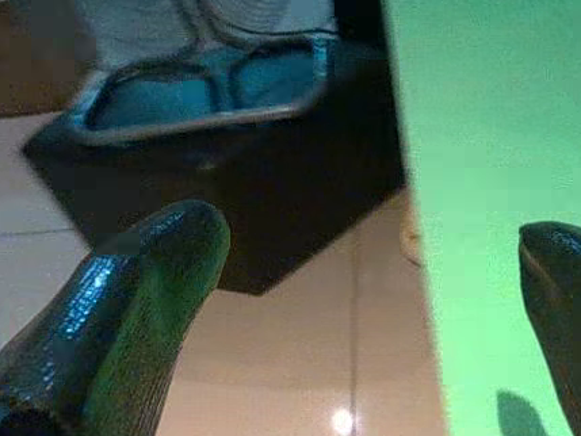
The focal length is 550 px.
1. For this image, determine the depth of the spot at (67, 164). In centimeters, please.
85.4 centimeters
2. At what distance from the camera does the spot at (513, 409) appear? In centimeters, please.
20.8 centimeters
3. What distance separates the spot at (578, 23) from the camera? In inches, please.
14.8 inches
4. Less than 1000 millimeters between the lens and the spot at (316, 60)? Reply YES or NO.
YES
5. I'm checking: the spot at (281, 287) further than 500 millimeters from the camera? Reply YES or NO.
YES
